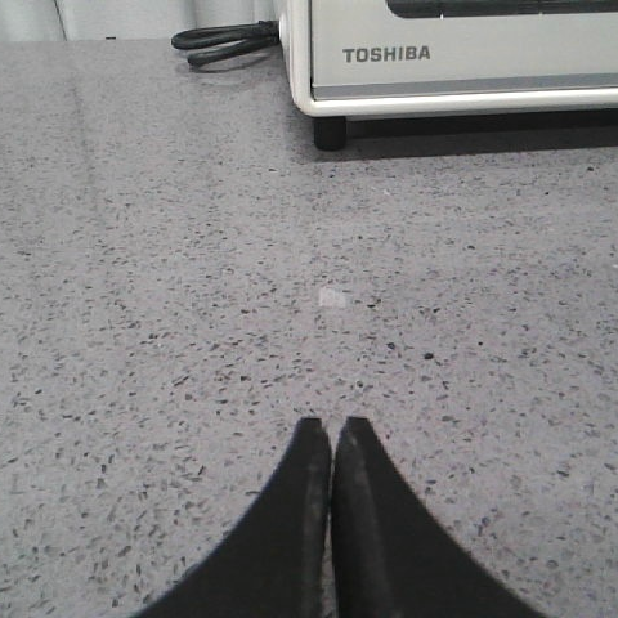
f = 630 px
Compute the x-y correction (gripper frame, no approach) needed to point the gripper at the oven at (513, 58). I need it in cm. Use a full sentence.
The sideways and vertical offset from the gripper's axis to the oven at (513, 58) is 9.0 centimetres right and 6.6 centimetres up.

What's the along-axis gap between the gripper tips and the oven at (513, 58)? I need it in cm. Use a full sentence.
Along where the gripper points, the separation between its tips and the oven at (513, 58) is 22.5 centimetres.

